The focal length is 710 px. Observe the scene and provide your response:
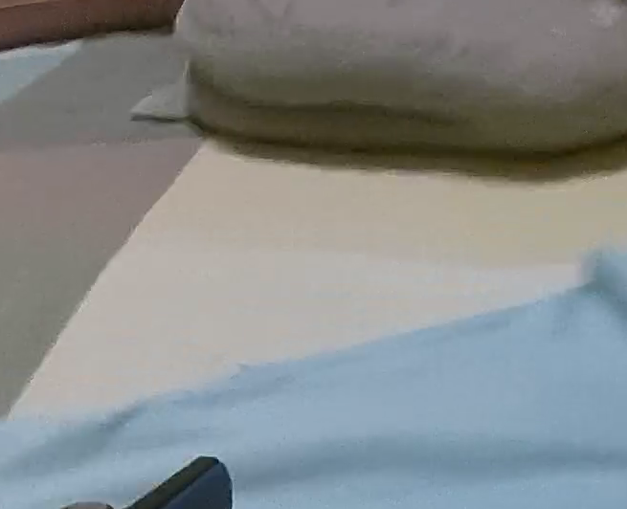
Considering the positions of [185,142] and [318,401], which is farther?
[185,142]

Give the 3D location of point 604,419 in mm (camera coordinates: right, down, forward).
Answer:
(94, 54, 214)

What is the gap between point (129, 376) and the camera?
26.3 cm

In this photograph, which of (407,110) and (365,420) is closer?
(365,420)

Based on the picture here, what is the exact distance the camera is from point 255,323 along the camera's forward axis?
28.1 cm

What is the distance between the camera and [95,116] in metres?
0.503

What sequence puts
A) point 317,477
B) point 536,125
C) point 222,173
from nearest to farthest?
point 317,477 → point 536,125 → point 222,173

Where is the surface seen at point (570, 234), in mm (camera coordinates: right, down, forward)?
(115, -10, 308)

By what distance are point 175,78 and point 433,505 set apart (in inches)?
17.00

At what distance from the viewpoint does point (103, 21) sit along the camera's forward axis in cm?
69.9

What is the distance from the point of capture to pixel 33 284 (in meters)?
0.329

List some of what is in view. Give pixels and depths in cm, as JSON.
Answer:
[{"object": "shirt", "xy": [540, 404], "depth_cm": 22.5}]

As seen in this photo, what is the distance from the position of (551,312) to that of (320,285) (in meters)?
0.096

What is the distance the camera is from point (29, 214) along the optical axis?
391 mm

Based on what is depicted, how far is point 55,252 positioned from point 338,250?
14.7cm

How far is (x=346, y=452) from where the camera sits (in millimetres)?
216

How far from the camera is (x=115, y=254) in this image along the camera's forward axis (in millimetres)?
339

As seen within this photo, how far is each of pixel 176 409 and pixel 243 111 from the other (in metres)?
0.215
